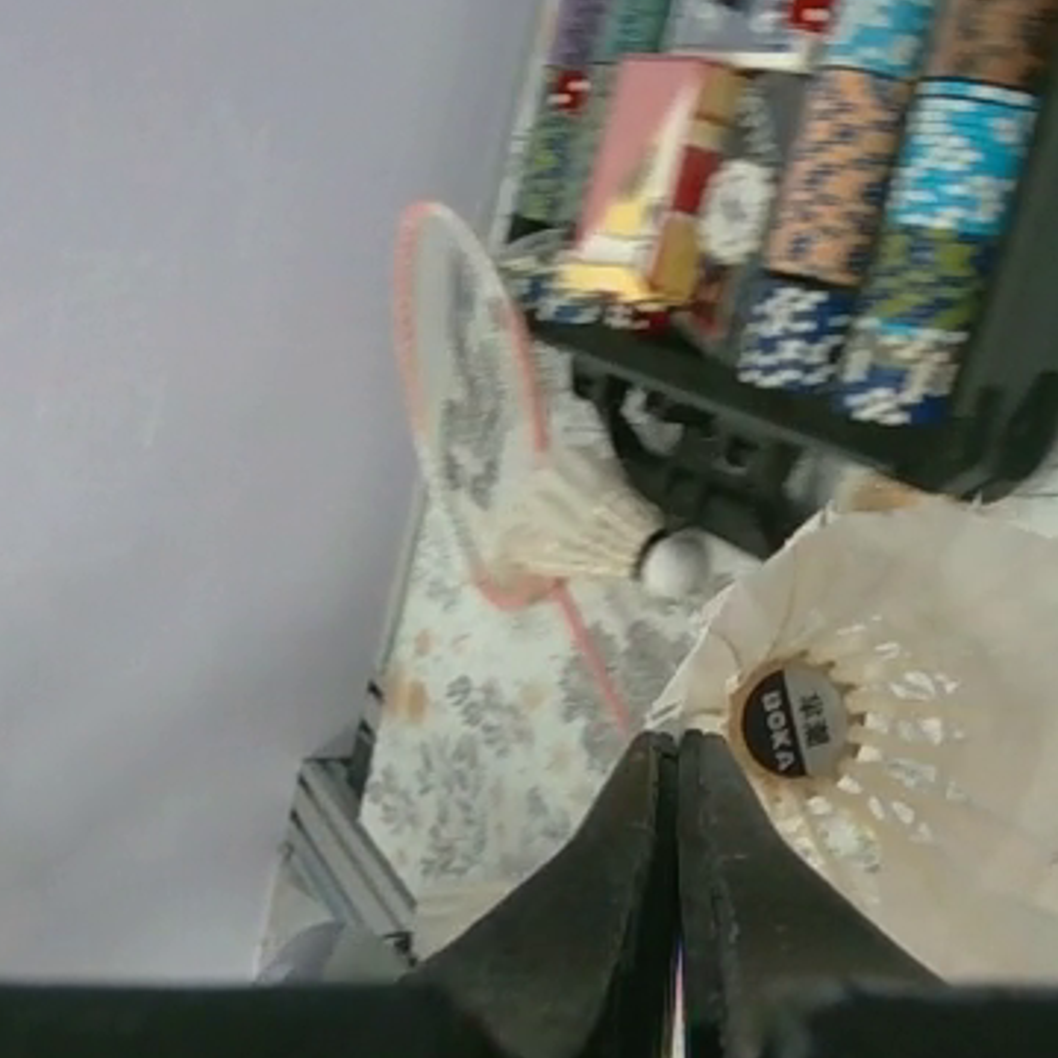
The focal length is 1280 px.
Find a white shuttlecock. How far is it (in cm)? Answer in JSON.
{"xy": [586, 530], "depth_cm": 56.6}
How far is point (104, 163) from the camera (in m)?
0.723
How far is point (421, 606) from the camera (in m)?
0.799
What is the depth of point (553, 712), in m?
0.664
